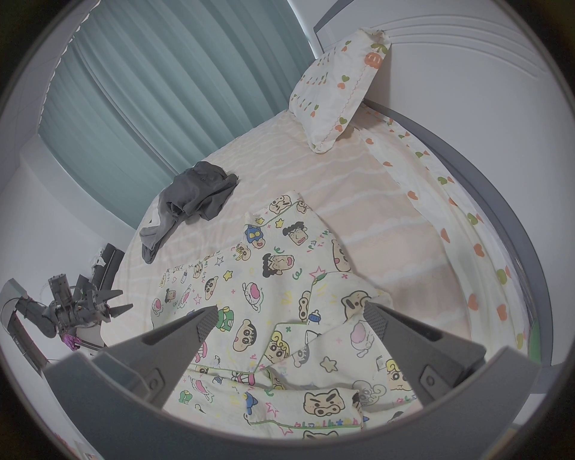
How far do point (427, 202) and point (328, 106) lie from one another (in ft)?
1.237

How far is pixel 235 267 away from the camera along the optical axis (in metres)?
0.311

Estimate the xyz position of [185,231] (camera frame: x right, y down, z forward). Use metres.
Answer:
(-0.396, 0.002, 0.536)

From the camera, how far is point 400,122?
35.2cm

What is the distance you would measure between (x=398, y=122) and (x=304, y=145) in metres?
0.322

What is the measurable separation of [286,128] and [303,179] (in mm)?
434

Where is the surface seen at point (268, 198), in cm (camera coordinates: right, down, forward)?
(-4.8, -8.2, 38.9)

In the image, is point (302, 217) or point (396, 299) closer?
point (396, 299)

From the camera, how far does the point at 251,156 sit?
2.056ft

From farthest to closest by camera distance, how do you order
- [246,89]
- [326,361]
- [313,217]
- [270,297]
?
[246,89] → [313,217] → [270,297] → [326,361]

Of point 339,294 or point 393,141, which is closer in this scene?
point 339,294

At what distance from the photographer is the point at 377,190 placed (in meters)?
0.270

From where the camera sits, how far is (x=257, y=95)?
98.7 centimetres

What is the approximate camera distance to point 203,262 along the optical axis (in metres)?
0.358

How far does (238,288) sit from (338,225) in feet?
0.723

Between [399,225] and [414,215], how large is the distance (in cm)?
3.4

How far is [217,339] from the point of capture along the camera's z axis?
23.6cm

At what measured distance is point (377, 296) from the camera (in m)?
0.171

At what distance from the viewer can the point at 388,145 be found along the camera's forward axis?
32.2cm

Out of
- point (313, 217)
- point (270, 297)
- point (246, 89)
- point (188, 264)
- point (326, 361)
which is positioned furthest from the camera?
point (246, 89)

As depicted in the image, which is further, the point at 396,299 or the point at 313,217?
the point at 313,217

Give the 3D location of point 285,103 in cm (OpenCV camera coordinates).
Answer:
(-1.4, -109.1, 109.9)

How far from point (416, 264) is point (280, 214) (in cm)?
26.3
